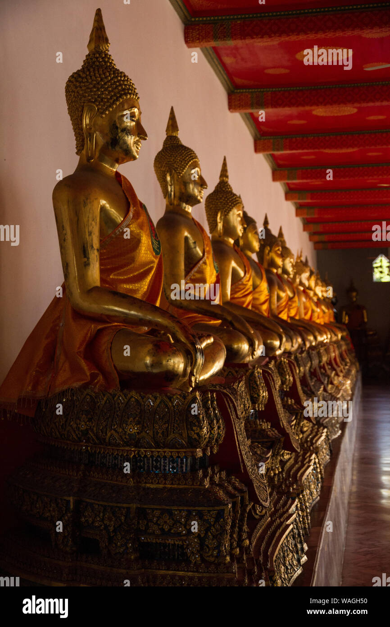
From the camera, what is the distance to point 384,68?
599 cm

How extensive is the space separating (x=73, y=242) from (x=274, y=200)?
313 inches

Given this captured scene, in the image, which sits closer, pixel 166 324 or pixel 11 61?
pixel 166 324

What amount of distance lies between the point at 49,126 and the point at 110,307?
1.10m

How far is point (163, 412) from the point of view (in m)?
1.99

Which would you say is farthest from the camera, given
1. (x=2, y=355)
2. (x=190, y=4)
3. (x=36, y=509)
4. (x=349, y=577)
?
(x=190, y=4)

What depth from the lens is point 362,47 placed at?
548cm

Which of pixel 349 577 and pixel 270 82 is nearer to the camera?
pixel 349 577

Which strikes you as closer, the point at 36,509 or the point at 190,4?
the point at 36,509

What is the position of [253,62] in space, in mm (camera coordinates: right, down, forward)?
(514, -2195, 5832)

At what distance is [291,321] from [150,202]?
2.47 m

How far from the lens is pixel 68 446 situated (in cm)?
212

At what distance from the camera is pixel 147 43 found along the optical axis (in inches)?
159

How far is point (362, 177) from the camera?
383 inches

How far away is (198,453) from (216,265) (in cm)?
181

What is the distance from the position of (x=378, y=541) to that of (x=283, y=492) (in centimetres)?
114

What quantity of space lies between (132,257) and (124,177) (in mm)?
308

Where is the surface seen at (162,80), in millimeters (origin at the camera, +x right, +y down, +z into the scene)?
(-210, -1499, 4289)

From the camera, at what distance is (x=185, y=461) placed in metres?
1.99

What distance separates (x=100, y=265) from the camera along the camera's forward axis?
2277mm

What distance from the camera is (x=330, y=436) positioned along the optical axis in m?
4.88

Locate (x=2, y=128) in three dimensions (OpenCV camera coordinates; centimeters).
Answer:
(-71, -68, 247)

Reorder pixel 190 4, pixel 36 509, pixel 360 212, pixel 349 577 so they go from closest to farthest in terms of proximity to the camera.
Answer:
1. pixel 36 509
2. pixel 349 577
3. pixel 190 4
4. pixel 360 212
